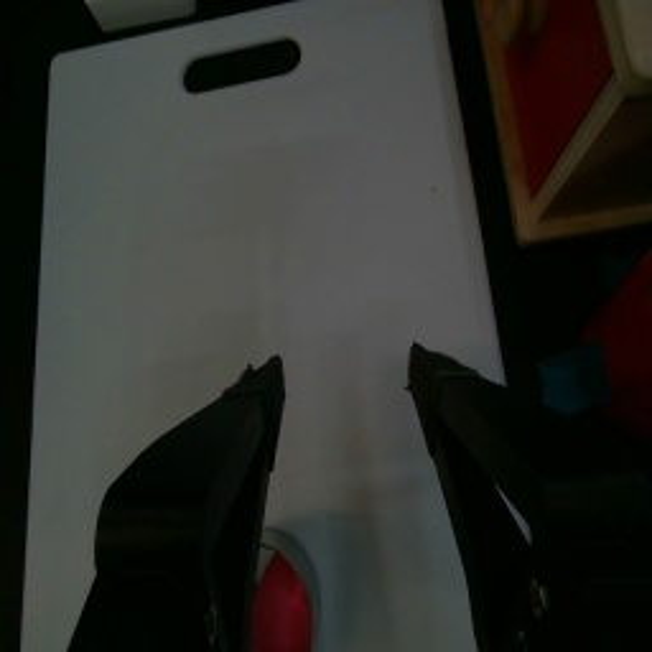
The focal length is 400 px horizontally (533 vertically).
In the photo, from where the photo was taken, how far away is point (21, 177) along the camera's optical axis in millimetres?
263

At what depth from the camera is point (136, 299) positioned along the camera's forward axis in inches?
9.29

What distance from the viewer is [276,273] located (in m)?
0.230

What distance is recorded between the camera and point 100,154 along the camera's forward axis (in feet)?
0.852

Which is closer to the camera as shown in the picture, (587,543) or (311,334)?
(587,543)

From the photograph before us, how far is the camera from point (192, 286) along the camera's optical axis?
0.767 ft

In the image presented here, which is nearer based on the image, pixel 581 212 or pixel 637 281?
pixel 637 281

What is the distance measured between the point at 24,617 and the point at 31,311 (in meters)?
0.128

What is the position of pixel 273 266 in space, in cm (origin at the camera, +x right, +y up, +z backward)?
(-2.9, 2.6, -23.1)

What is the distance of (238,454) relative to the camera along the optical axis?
3.57 inches

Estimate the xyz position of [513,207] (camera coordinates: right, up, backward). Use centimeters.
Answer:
(10.6, 5.0, -22.2)

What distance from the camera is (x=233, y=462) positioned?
0.286 feet

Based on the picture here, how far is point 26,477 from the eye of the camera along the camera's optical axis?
0.728ft

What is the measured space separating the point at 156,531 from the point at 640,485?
3.41 inches

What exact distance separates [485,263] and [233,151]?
0.522ft

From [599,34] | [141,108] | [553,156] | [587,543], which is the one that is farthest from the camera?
[141,108]

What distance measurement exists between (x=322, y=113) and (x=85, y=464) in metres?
0.207

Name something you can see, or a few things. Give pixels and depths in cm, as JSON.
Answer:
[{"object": "white board", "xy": [255, 230], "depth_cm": 23.7}]
